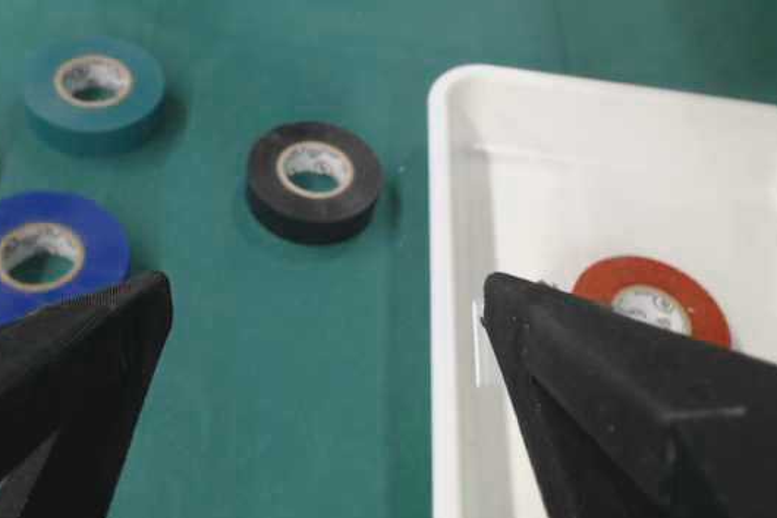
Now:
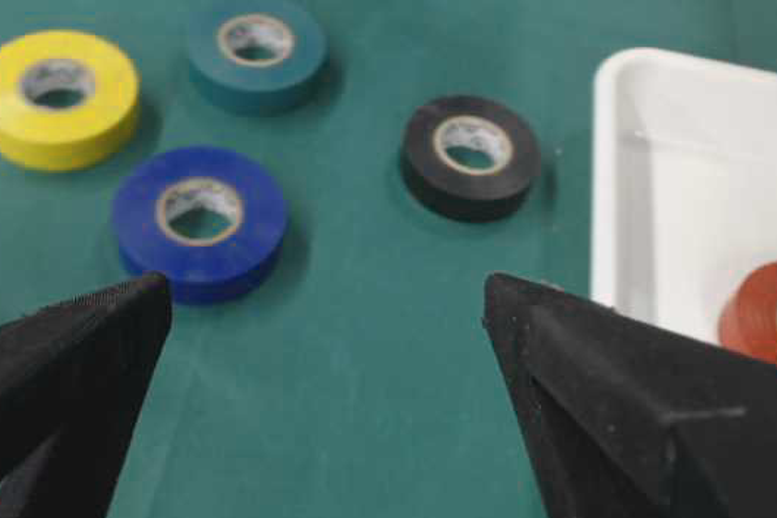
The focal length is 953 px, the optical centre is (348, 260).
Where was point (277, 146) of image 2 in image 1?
[120, 184]
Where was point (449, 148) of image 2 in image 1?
[293, 174]
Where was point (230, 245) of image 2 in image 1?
[73, 288]
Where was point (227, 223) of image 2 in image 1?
[70, 266]
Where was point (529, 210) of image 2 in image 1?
[375, 229]
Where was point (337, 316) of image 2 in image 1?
[189, 349]
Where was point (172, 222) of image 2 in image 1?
[11, 269]
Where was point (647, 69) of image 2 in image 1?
[479, 85]
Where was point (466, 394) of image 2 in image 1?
[322, 414]
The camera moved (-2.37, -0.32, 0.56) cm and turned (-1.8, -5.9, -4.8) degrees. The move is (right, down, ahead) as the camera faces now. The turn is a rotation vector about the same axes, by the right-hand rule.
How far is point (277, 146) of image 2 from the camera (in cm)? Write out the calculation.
In image 1: (120, 184)
Lens distortion: small
Corrected for the turn = (120, 184) rotated by (1.8, 5.9, 4.8) degrees = (229, 141)
Shift in x = 229 - 277 = -48 px
Pixels from centre = 229 - 348 = -119 px
Depth = (focal length × move right - pixels from centre × move ahead) / shift = (953 × (-2.37) - (-119) × 0.56) / (-48) = (-2258.61 - (-66.64)) / (-48) = -2191.97 / (-48) = 45.7 cm
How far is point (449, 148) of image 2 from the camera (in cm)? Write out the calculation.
In image 1: (293, 174)
Lens distortion: small
Corrected for the turn = (293, 174) rotated by (1.8, 5.9, 4.8) degrees = (400, 144)
Shift in x = 400 - 449 = -49 px
Pixels from centre = 400 - 348 = 52 px
Depth = (focal length × move right - pixels from centre × move ahead) / shift = (953 × (-2.37) - 52 × 0.56) / (-49) = (-2258.61 - 29.12) / (-49) = -2287.73 / (-49) = 46.7 cm
